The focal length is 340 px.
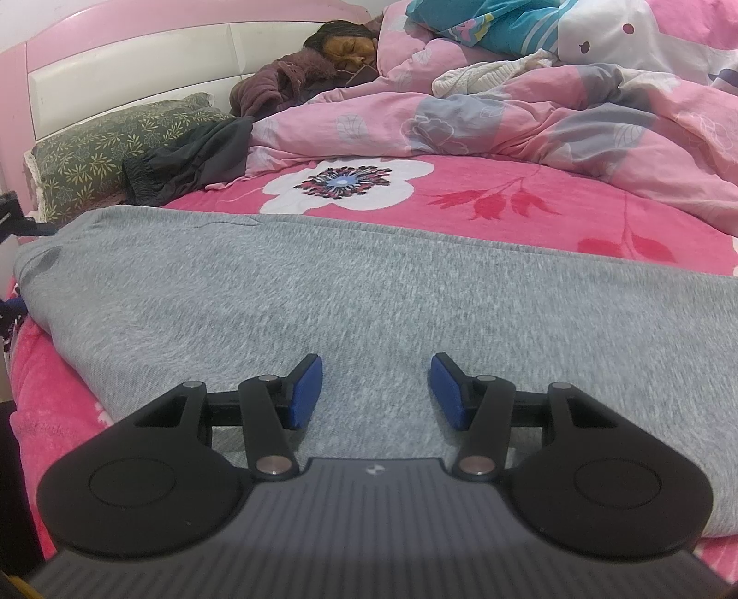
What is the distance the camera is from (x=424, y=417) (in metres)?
0.13

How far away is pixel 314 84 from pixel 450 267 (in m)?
0.84

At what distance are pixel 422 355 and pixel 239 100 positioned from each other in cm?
87.1

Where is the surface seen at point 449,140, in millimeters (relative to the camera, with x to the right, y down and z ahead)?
(117, -233, 513)

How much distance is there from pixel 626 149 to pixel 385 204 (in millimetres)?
342

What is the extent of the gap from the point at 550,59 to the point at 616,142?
9.22 inches

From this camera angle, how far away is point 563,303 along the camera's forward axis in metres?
0.18

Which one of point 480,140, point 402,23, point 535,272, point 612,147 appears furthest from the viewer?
point 402,23

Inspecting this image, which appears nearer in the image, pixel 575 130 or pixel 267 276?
pixel 267 276

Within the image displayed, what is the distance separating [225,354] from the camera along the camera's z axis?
6.51 inches

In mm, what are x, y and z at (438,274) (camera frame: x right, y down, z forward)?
(39, -7, 214)

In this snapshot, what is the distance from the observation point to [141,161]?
18.06 inches

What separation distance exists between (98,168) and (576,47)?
86.0 cm

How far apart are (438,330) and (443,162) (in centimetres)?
38.0

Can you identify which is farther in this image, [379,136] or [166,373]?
[379,136]

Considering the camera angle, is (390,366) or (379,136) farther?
(379,136)

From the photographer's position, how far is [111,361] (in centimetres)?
15.3

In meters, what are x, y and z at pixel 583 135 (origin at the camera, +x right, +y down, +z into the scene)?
(0.302, -0.219, 0.402)

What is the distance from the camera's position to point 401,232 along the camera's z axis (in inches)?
10.11

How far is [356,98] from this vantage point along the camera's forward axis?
1.762 ft

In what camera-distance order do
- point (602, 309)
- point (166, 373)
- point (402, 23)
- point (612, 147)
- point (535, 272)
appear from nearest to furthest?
1. point (166, 373)
2. point (602, 309)
3. point (535, 272)
4. point (612, 147)
5. point (402, 23)

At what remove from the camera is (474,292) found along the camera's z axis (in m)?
0.20

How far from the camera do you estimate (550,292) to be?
0.19 m
